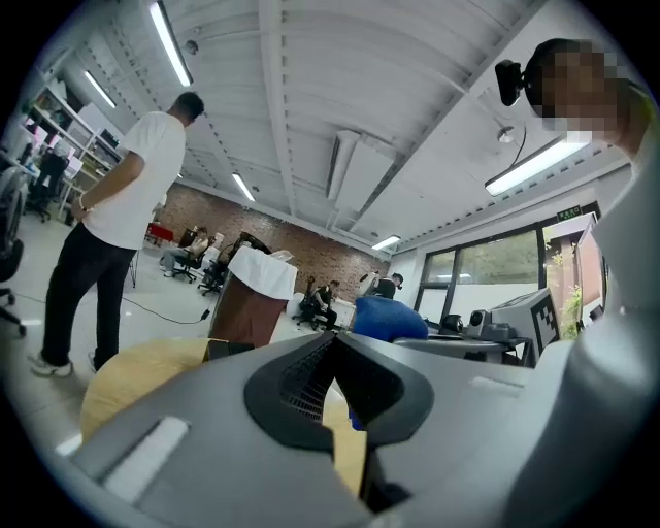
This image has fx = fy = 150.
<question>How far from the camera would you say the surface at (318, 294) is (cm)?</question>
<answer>Roughly 343.0 cm from the viewpoint.</answer>
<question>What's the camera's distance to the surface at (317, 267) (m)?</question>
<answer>About 4.410 m from the camera.</answer>
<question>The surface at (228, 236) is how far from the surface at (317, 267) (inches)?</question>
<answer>Close to 109.9 in.</answer>
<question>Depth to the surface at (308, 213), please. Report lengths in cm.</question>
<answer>Around 446.4 cm.</answer>
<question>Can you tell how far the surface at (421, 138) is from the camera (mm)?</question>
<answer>Estimated at 1367 mm.</answer>
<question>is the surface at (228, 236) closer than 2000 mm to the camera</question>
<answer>No.</answer>
